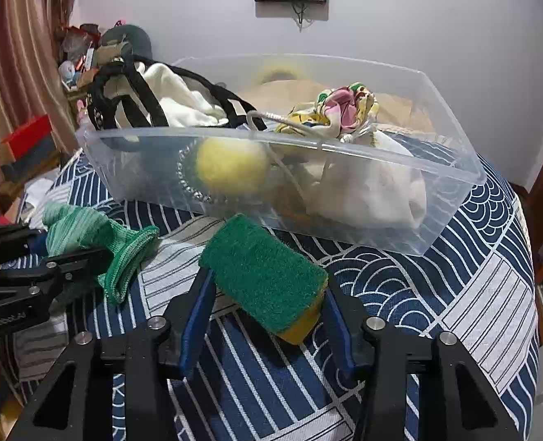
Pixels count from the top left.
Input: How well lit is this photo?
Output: Brightly and fairly evenly lit
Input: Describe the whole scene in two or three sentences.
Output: A surface covered with a navy and white patterned cloth holds a clear plastic bin containing a yellow ball-like item, white fabric, black straps and a colourful floral piece. In front of it, dark gripper fingers reach around a green and yellow object, while another gripper at the left is at a green striped cloth. Behind are a plain pale wall and some clutter at the left.
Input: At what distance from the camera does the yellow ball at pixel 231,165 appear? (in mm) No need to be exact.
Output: 134
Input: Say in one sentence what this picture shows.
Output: A gripper is at a green and yellow object on a navy and white patterned cloth, in front of a clear plastic bin of mixed items.
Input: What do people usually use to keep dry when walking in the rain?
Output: An umbrella or raincoat
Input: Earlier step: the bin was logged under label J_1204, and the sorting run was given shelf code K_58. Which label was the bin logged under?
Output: The bin was logged under label J_1204.
